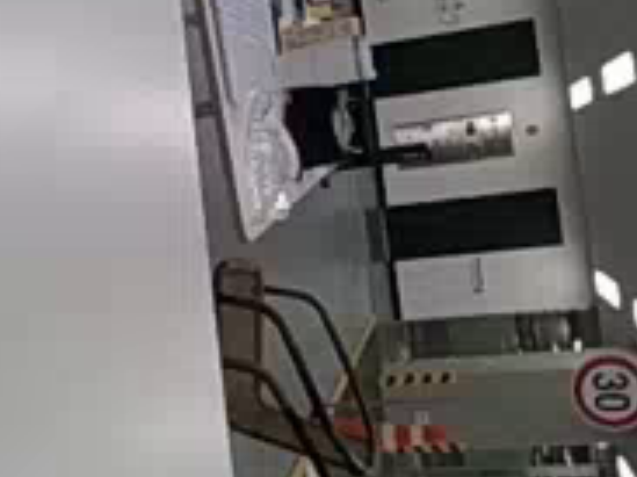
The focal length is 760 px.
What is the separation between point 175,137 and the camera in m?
0.589

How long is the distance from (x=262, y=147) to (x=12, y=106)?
91.3 cm

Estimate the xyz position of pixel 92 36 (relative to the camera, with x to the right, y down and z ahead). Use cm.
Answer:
(-14.7, -13.1, 47.0)

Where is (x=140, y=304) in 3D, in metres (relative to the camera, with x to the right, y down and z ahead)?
(-0.120, 0.044, 0.507)

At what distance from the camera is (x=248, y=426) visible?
6.151 feet

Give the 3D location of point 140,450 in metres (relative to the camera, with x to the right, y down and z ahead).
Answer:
(-0.115, 0.136, 0.490)

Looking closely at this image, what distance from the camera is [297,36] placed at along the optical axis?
154.1 centimetres

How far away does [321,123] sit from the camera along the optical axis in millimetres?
1588

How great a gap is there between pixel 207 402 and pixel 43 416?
22.8 cm

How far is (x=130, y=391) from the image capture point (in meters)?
0.486

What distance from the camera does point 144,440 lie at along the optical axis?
1.635 feet

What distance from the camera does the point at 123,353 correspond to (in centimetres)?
47.9

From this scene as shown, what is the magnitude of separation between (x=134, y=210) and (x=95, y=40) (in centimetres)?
11.8

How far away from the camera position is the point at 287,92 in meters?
1.568

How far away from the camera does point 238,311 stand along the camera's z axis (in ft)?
6.411
